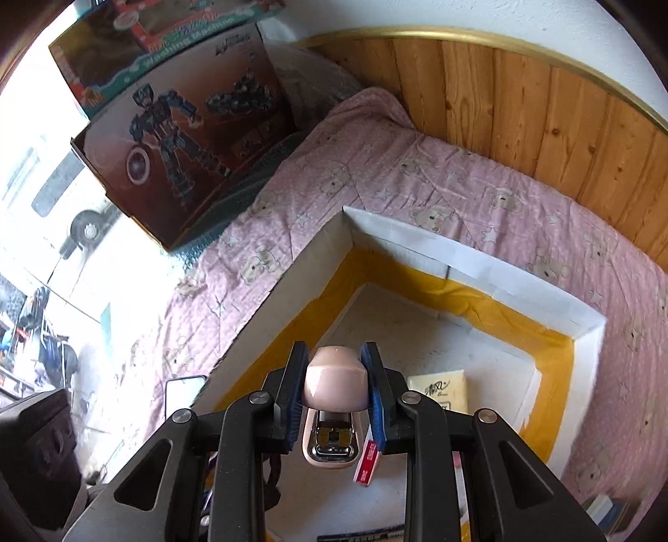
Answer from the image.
Prompt: Which object lies further away from the lens, the spot at pixel (546, 323) or the spot at pixel (269, 66)? Reply in plain English.
Response: That would be the spot at pixel (269, 66).

Prompt: Looking at this photo, would you say the spot at pixel (297, 454) is nearer to the camera than the spot at pixel (206, 126)? Yes or no?
Response: Yes

Prompt: Depth of the spot at pixel (293, 431) from the viewer? Reply in plain English.
Response: Depth: 7.5 cm.

Prompt: Less than 7 cm from the camera: is that where the spot at pixel (528, 321) is? Yes or no?
Response: No

Prompt: How far is the spot at pixel (297, 454) to the spot at pixel (546, 323)? Reply in plain English.
Response: Looks like 25.1 cm.

